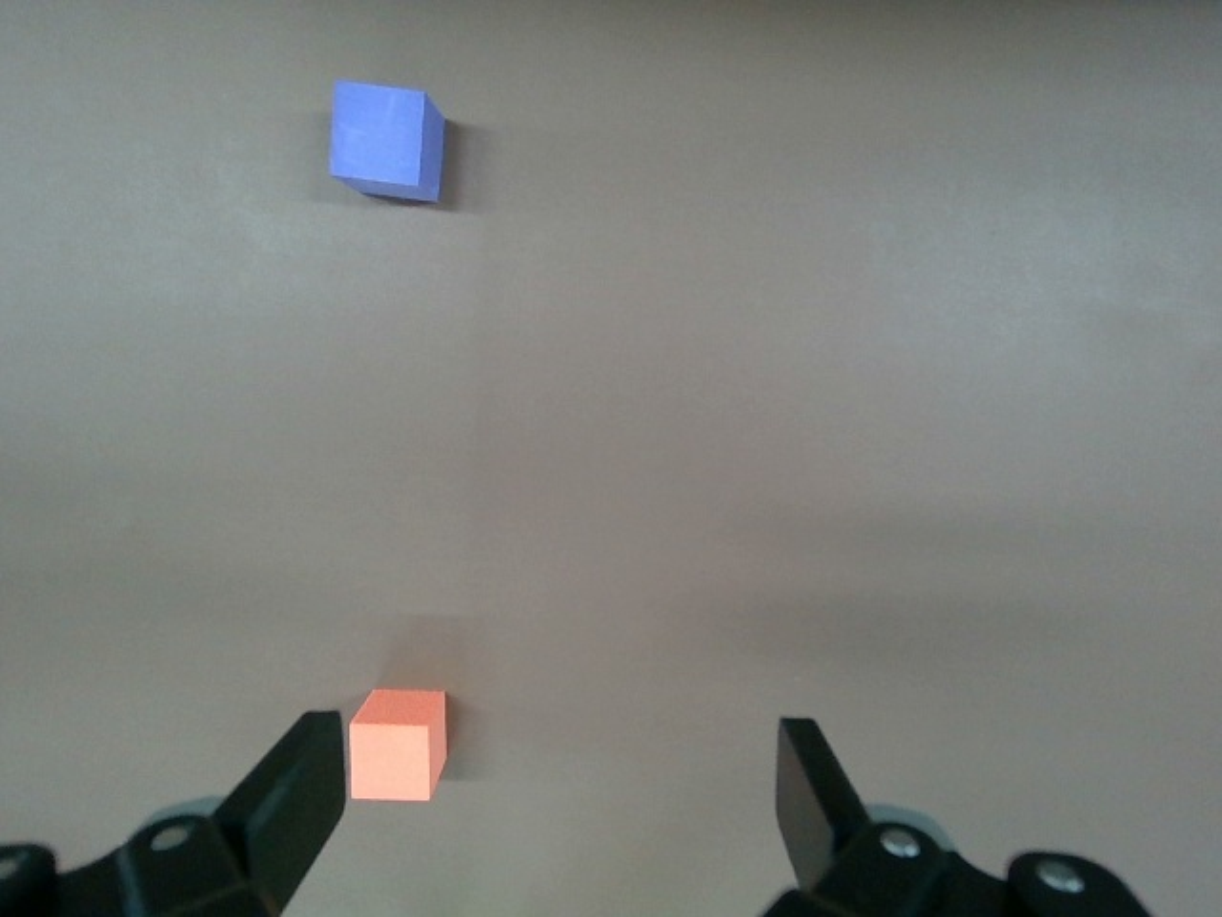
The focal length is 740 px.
**Question:** Would the blue block near [388, 128] be narrow enough to fit between fingers spread 3.7 cm apart? (yes/no)
**Answer:** No

**Question:** For the blue block near [388, 128] to reach the orange block near [396, 730], which vertical direction in the image does it need to move?
**Answer:** down

